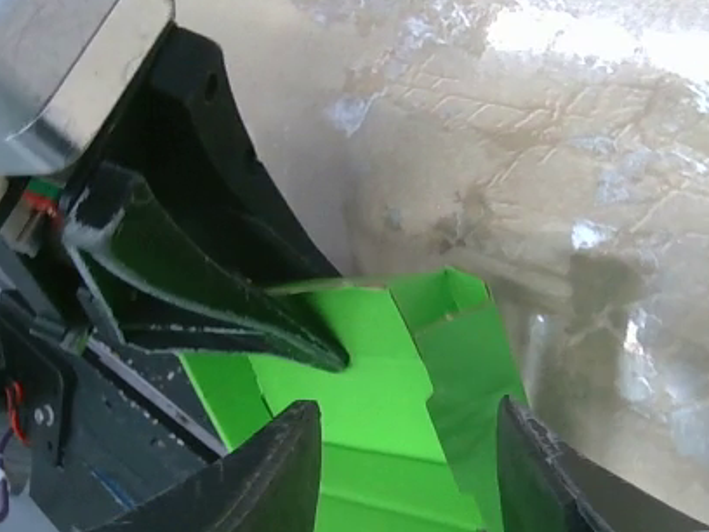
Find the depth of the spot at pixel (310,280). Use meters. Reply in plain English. The camera sees the spot at pixel (310,280) at a depth of 0.236 meters.
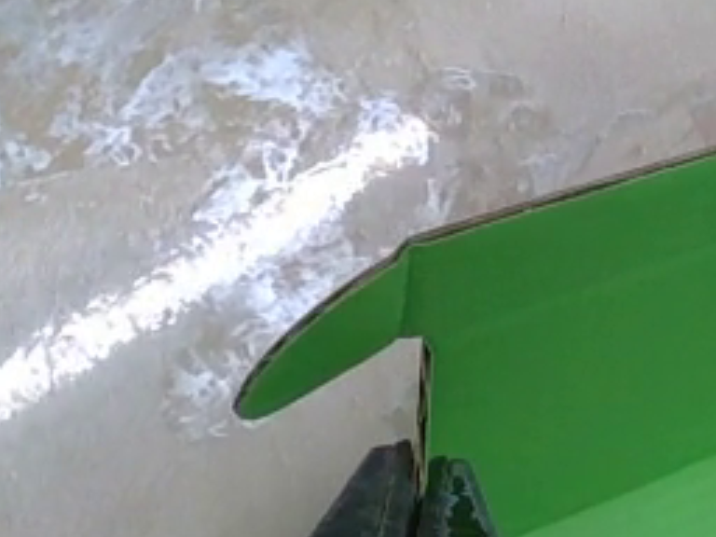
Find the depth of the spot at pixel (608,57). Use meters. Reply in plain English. The camera sees the spot at pixel (608,57) at a depth of 0.295 meters.
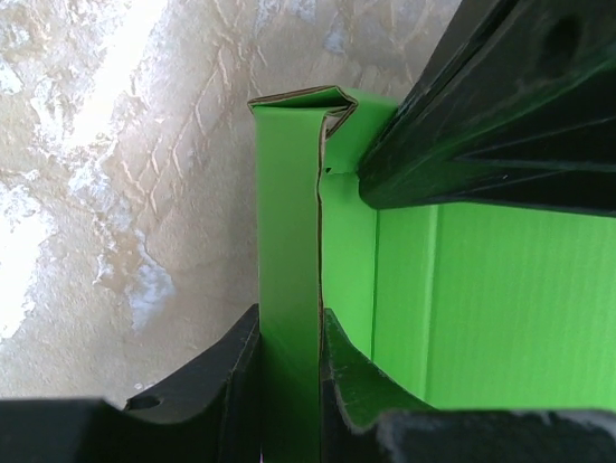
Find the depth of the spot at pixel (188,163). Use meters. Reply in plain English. The camera sees the spot at pixel (188,163) at a depth of 0.150 meters.
